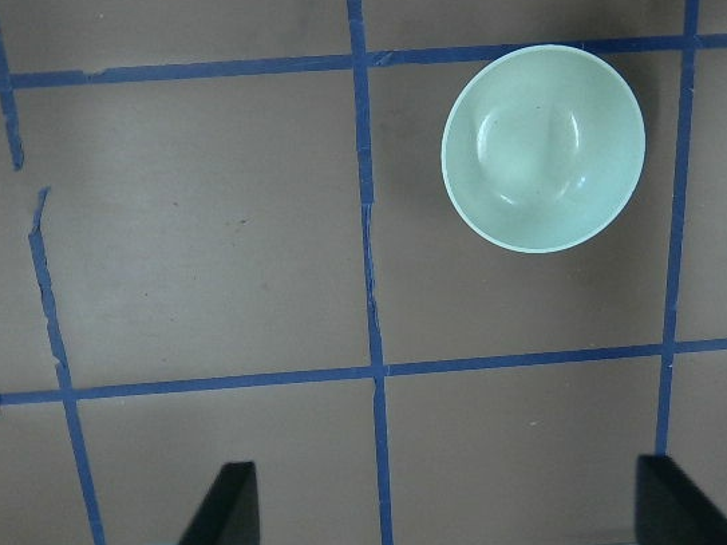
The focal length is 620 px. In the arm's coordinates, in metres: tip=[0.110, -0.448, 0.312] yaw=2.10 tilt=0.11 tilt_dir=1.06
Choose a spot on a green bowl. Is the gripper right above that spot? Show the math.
Green bowl: at (544, 141)
Where the gripper would land: (389, 240)
Gap right in the image ≈ 0.114 m
Gap up in the image ≈ 0.071 m
Image right, in the arm's axes = (cos(yaw), sin(yaw)) = (cos(2.10), sin(2.10)) = (-0.505, 0.863)
Image up, in the arm's axes = (-sin(yaw), cos(yaw)) = (-0.863, -0.505)
Move = gap right × image right + gap up × image up = 0.114 × (-0.505, 0.863) + 0.071 × (-0.863, -0.505) = (-0.119, 0.063) m
New position = tip + move = (0.110, -0.448) + (-0.119, 0.063) = (-0.009, -0.385) m
Length of the move = √((-0.119)² + 0.063²) = 0.135 m
Lined up (within 0.02 m)? 0.135 ≥ 0.02, so no
